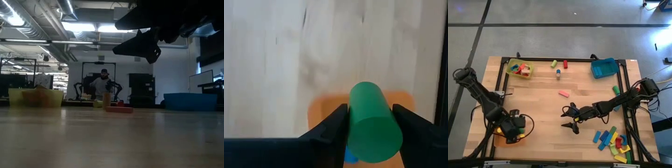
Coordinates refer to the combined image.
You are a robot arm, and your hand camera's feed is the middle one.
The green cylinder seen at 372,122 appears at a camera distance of 7.7 cm.
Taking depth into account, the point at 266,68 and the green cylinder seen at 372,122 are 19.7 cm apart.
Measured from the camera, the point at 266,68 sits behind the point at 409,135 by 15.7 cm.
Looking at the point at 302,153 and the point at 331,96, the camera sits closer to the point at 302,153.
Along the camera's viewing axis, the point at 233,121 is 23.1 cm out.
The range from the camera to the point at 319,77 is 23.3 cm.
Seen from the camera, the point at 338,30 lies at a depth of 23.0 cm.
